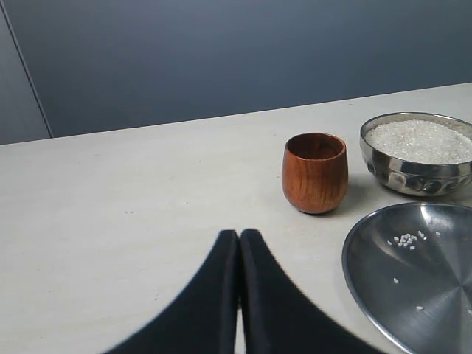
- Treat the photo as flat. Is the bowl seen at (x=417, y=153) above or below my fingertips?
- The bowl seen at (x=417, y=153) appears above the fingertips in the photo.
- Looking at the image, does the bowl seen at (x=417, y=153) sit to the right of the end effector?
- yes
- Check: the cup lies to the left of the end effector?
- no
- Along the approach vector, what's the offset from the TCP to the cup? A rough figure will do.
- 25 centimeters ahead.
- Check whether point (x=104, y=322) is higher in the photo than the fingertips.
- No.
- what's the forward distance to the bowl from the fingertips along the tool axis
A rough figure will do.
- Looks like 28 centimeters.
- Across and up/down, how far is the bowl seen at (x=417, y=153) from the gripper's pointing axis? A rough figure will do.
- Shift 20 centimeters to the right and 6 centimeters down.
